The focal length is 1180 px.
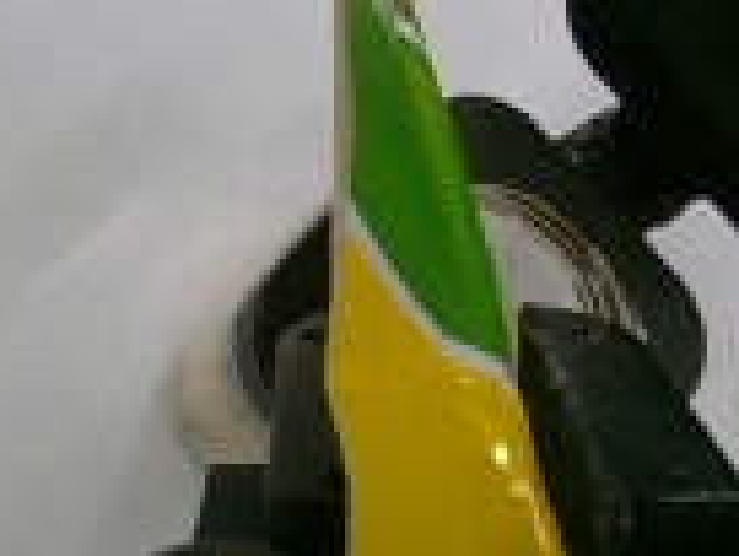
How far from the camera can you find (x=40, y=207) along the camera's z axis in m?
0.267

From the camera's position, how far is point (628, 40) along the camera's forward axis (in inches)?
8.25

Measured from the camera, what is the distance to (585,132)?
0.755ft

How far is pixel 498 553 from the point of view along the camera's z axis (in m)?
0.082

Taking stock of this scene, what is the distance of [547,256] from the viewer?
0.225 m

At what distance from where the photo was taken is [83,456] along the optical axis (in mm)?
259

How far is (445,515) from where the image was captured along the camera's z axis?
84 mm

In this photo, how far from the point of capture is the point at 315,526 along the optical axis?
0.086 meters

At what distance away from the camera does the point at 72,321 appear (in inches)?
10.41

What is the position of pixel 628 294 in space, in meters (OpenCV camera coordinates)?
(0.049, 0.003, 0.223)

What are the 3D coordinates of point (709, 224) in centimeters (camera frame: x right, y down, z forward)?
(9.5, -1.4, 33.3)

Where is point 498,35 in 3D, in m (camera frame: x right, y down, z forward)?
(0.034, -0.064, 0.321)
